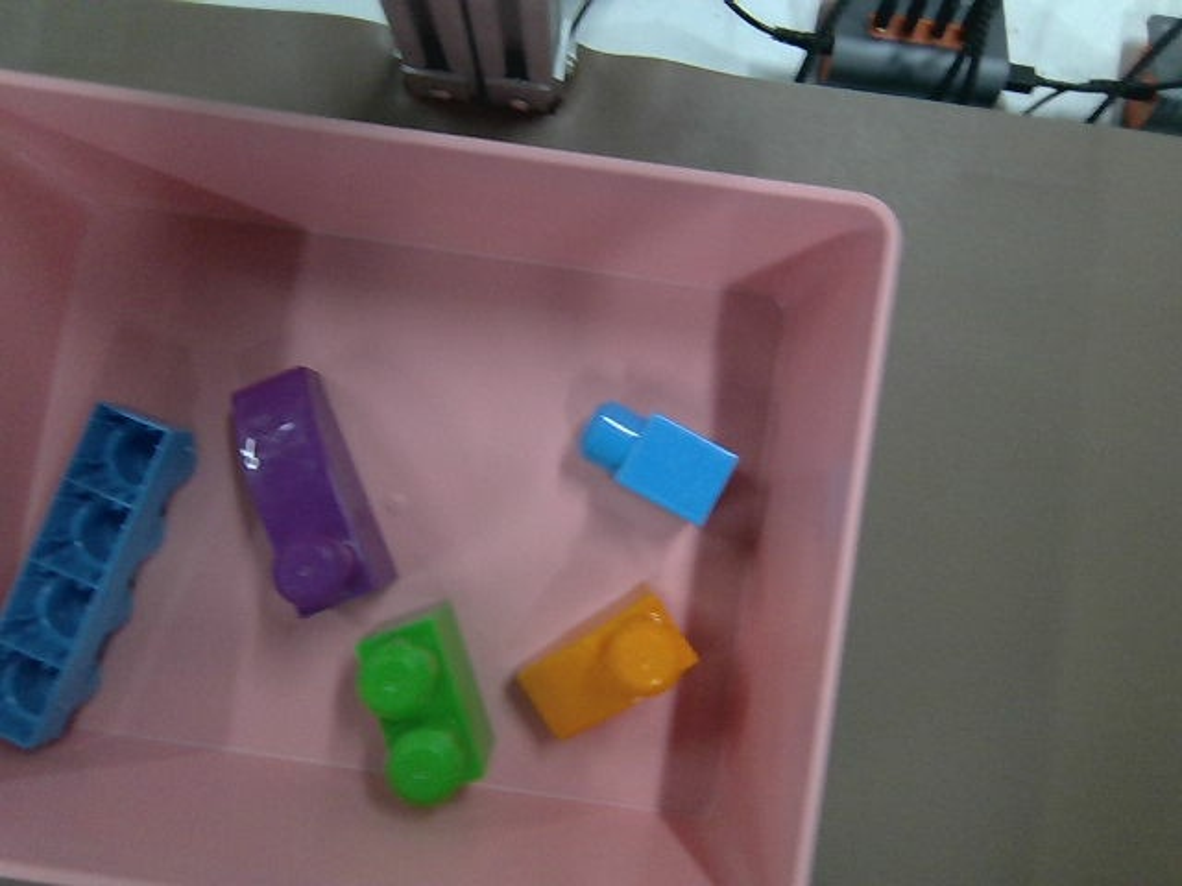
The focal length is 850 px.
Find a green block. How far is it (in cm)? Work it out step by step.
Position in the image: (416, 682)
Edges: (397, 626), (452, 793)
Apparent size = √((452 - 397)² + (793 - 626)²) = 176 px
Real size ≈ 6.3 cm
Distance = focal length · real size / apparent size = 850 · 6.3 / 176 = 30.4 cm
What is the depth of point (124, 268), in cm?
36.3
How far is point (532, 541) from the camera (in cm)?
35.8
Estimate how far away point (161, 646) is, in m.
0.354
